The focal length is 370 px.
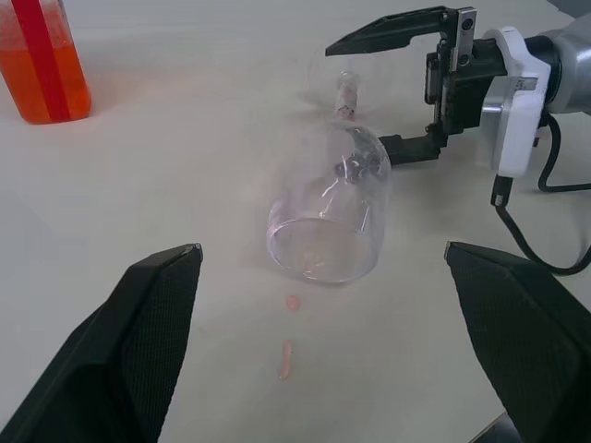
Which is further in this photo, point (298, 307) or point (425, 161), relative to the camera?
point (425, 161)

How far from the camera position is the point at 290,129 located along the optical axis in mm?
281

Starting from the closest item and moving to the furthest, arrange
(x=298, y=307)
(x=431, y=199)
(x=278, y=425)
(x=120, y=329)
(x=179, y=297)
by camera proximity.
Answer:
(x=120, y=329)
(x=179, y=297)
(x=278, y=425)
(x=298, y=307)
(x=431, y=199)

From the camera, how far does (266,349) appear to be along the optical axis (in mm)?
180

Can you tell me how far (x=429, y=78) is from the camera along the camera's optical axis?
24.7 centimetres

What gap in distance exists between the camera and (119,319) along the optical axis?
6.3 centimetres

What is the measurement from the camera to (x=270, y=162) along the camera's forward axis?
25.4 cm

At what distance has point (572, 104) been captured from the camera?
223 millimetres

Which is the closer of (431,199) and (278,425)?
(278,425)

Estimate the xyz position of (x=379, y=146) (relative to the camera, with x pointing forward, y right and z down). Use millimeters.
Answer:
(263, 60, -55)

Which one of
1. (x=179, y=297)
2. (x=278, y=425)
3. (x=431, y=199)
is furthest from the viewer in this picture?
(x=431, y=199)

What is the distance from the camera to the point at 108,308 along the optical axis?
66 millimetres

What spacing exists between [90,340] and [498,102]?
22.0 cm

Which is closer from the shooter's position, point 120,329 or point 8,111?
point 120,329

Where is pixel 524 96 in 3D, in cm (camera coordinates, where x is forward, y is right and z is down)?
(19.4, 12.2, -6.8)

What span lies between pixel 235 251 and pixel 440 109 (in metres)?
0.16

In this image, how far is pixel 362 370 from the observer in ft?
0.60

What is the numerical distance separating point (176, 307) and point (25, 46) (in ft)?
0.70

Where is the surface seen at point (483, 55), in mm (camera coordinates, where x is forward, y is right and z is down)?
(215, 112, -100)

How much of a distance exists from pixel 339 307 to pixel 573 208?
0.756 ft

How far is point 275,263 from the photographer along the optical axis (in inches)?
8.27

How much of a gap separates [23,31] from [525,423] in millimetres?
276
